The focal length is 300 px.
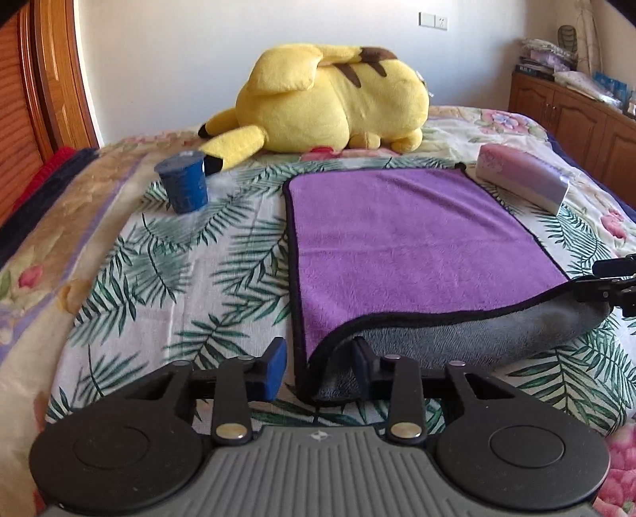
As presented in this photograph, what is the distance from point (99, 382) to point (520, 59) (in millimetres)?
2140

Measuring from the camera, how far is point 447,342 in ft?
0.557

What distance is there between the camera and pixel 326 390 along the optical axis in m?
0.151

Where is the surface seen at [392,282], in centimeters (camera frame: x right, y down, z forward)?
(5.7, 0.6, 23.4)

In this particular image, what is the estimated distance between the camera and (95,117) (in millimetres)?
1110

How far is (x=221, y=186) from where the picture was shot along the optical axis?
375mm

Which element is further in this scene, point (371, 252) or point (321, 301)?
point (371, 252)

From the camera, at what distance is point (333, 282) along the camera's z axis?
0.234 metres

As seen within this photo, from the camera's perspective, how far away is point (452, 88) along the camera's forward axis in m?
1.288

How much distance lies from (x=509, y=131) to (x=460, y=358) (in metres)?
0.855

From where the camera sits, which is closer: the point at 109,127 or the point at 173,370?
the point at 173,370

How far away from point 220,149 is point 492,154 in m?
0.418

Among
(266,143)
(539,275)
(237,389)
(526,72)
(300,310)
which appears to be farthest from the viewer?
(526,72)

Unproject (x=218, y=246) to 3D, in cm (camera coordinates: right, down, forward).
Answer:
(-10.2, -2.9, 28.2)

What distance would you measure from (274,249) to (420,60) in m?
1.540

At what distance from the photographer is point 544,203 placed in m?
0.334

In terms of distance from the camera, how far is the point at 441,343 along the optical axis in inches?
6.64

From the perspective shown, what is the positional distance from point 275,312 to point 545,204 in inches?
15.96

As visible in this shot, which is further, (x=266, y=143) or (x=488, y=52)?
(x=488, y=52)

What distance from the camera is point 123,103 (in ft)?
3.689

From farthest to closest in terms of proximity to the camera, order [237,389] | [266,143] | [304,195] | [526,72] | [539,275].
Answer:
[526,72] → [266,143] → [304,195] → [539,275] → [237,389]

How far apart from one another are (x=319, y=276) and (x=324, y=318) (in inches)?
1.72

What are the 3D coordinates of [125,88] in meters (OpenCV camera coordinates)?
(-1.035, -0.989, 1.065)
